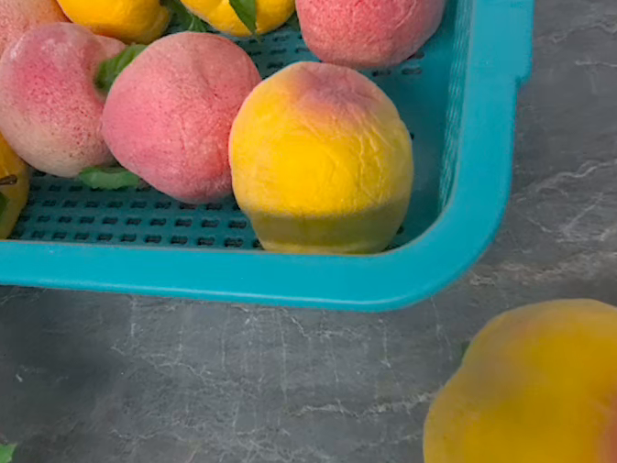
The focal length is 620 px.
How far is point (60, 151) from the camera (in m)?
0.295
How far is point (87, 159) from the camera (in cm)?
30.1
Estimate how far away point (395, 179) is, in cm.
22.4
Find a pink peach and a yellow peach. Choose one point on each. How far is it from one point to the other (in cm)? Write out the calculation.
Pink peach: at (181, 88), depth ≈ 25.8 cm
Yellow peach: at (572, 432), depth ≈ 15.0 cm
Difference across the image ≈ 15.2 cm
Depth difference = 25.8 - 15.0 = 10.8 cm
Straight-line distance = sqrt(difference across the image^2 + depth difference^2) = sqrt(15.2^2 + 10.8^2) = 18.6 cm
